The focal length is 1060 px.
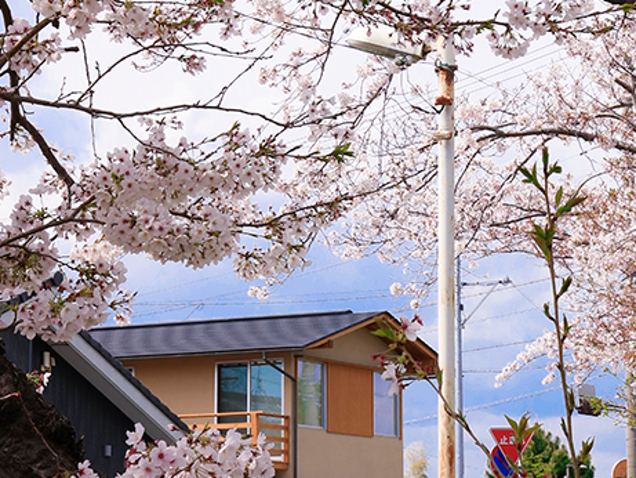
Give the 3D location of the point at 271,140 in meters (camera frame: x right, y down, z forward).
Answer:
(-0.18, -0.39, 4.22)

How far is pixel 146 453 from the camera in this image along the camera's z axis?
101 inches

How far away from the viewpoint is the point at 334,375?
99.3 ft

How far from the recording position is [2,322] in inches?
116

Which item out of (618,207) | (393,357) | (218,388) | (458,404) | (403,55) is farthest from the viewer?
(218,388)

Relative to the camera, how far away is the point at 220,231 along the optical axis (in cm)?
387

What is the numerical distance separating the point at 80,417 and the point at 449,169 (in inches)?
401

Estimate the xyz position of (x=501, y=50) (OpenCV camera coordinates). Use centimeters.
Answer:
(98, -100, 566)

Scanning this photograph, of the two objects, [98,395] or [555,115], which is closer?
[555,115]

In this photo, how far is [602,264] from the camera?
16.0 m

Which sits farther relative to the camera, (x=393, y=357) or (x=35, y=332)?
(x=35, y=332)

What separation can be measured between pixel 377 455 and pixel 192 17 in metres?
27.6

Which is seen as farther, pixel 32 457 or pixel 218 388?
pixel 218 388

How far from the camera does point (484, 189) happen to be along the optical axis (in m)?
15.6

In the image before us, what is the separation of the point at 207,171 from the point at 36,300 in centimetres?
76

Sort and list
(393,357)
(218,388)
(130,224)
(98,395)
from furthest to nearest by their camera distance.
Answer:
(218,388)
(98,395)
(130,224)
(393,357)

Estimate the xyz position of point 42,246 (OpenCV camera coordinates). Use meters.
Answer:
(-0.99, 0.03, 3.89)

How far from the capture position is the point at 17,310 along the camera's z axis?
360cm

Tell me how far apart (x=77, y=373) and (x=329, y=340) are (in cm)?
1049

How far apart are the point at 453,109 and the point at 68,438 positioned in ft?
30.3

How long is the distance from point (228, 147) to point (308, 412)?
25883mm

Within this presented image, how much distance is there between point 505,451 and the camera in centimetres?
198

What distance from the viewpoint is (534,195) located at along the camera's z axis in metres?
14.9
